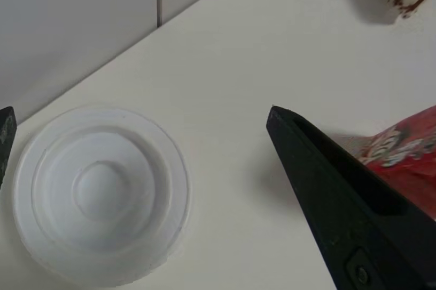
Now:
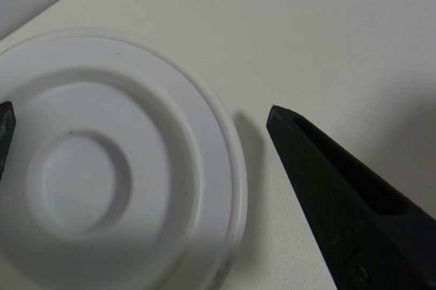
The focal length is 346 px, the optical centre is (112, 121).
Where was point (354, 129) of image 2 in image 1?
[255, 156]
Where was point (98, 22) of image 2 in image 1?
[111, 100]
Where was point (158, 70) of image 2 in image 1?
[146, 126]
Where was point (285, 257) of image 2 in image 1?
[220, 229]
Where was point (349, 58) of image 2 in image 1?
[251, 117]
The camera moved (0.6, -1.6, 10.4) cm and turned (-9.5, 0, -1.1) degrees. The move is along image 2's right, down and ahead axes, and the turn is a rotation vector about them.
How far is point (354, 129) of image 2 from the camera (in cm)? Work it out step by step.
In image 1: (255, 156)
Lens distortion: small
Corrected for the turn = (255, 156) rotated by (9.5, 0, 1.1) degrees = (254, 101)
Parallax in x = 254 - 354 = -100 px
Pixels from centre = 254 - 112 = 142 px
Depth = (focal length · move right - pixels from centre · move ahead) / parallax = (346 · 0.6 - 142 · 10.4) / (-100) = (207.6 - 1476.8) / (-100) = -1269.2 / (-100) = 12.7 cm
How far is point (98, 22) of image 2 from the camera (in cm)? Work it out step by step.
In image 1: (111, 100)
Lens distortion: small
Corrected for the turn = (111, 100) rotated by (9.5, 0, 1.1) degrees = (112, 41)
Parallax in y = 41 - 22 = 19 px
Pixels from centre = 41 - 121 = -80 px
Depth = (focal length · move down - pixels from centre · move ahead) / parallax = (346 · (-1.6) - (-80) · 10.4) / 19 = (-553.6 - (-832)) / 19 = 278.4 / 19 = 14.7 cm
